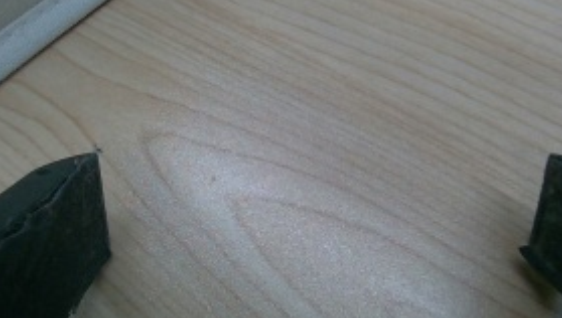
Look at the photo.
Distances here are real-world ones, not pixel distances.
Could you work out the distance between the spot at pixel 182,103 and the spot at pixel 305,137?
33 mm
What distance separates the spot at pixel 359,296 from the camera?
92 mm
What is the depth value of the spot at pixel 510,188?
102 mm
Nearer to camera: the spot at pixel 295,39, or the spot at pixel 337,246?
the spot at pixel 337,246
Give me the range from the camera to the spot at pixel 242,192.
102 mm
How far apart, point to point, are the spot at pixel 337,246 and the spot at pixel 242,192?
25 mm
the depth at the spot at pixel 182,103?
113 mm
